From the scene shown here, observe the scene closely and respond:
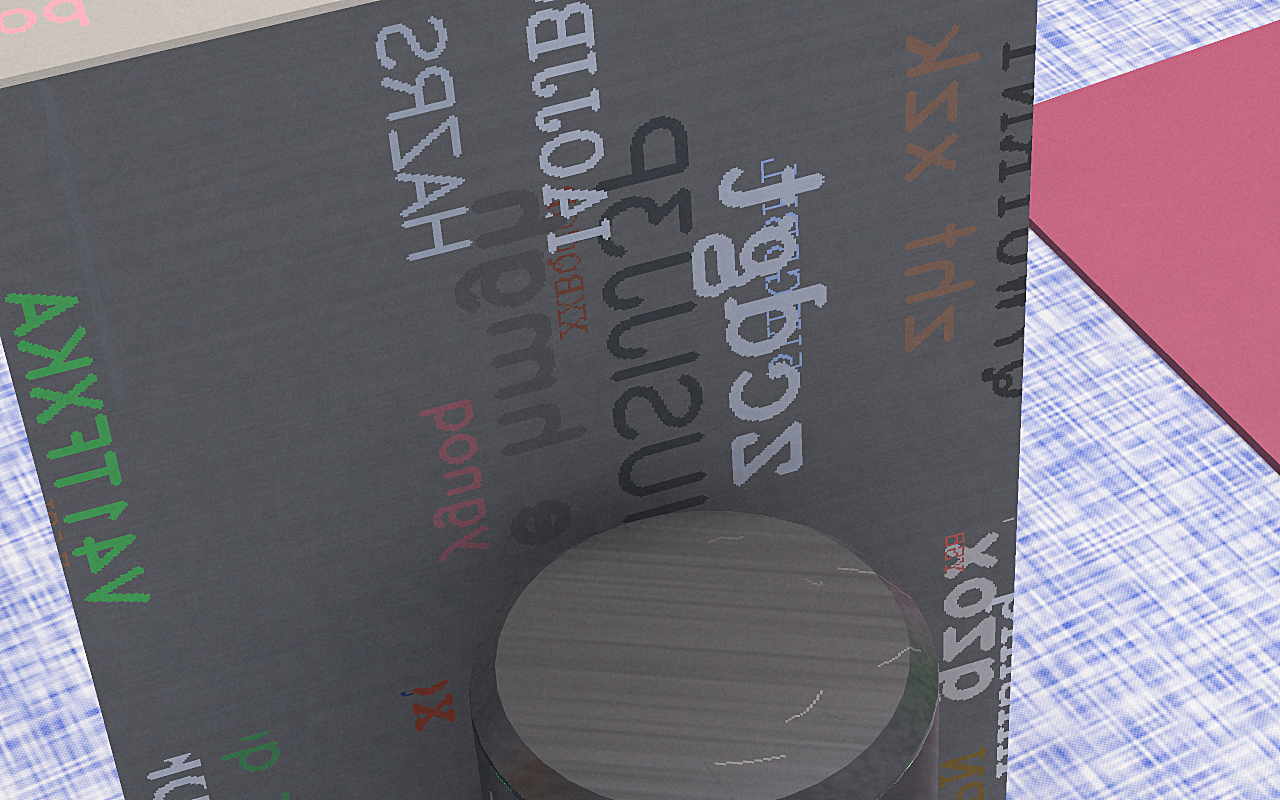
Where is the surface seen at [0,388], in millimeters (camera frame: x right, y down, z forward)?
(-145, -3, 638)

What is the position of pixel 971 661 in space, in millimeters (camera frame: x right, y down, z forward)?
(57, 45, 482)

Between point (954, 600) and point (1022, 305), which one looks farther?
point (954, 600)

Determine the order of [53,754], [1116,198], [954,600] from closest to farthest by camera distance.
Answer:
[954,600] → [53,754] → [1116,198]

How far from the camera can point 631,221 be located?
398mm

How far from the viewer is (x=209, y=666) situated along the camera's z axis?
0.425 metres

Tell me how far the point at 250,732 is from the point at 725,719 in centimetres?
8.9

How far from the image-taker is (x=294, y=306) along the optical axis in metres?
0.388

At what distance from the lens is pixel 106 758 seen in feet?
1.808

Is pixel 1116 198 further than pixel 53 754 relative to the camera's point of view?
Yes

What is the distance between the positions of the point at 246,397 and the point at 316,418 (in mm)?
12

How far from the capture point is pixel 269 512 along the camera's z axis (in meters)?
0.410

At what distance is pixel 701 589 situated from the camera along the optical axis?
40.4 centimetres

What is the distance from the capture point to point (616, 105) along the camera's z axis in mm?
385

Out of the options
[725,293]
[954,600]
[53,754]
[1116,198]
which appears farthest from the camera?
[1116,198]

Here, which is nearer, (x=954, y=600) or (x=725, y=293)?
(x=725, y=293)

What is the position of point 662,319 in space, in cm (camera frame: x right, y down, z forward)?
(0.3, -1.2, 41.2)

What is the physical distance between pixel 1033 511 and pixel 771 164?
0.676 ft

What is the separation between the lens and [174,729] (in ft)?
1.412

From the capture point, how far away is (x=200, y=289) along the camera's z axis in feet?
1.251

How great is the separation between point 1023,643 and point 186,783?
0.191 meters

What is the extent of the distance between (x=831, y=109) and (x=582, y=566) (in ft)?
0.245

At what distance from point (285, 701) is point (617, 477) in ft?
0.204
